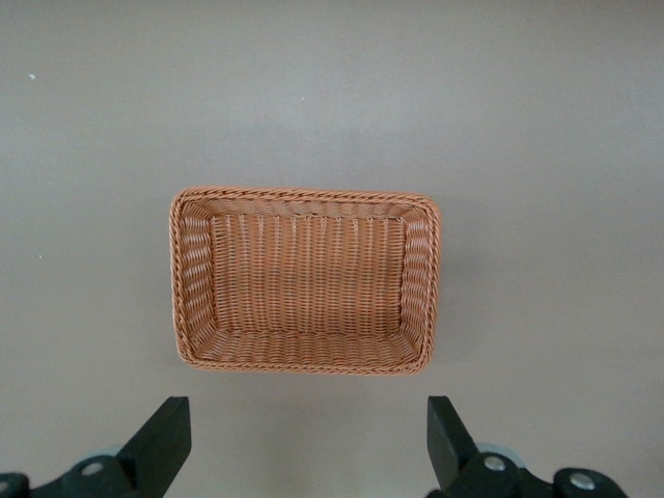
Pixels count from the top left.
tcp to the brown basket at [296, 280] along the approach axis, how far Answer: 41.2 cm
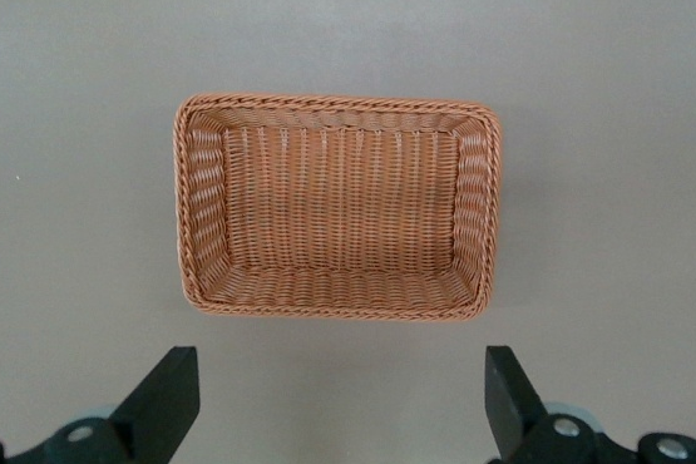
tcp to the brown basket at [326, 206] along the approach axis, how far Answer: 41.2 cm
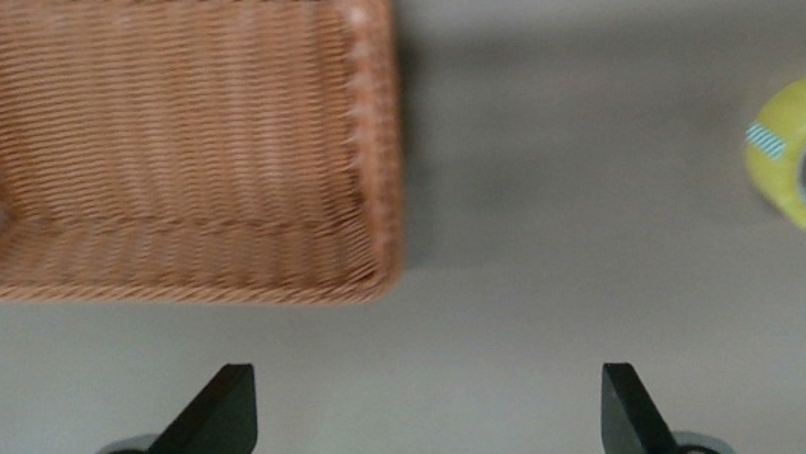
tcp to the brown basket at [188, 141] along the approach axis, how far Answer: 27.4 cm
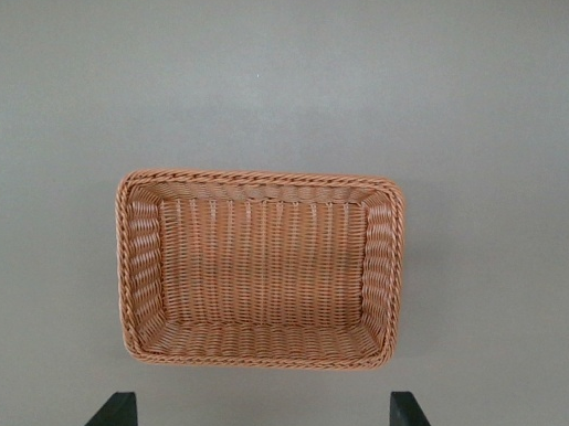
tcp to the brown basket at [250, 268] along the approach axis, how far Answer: 41.2 cm
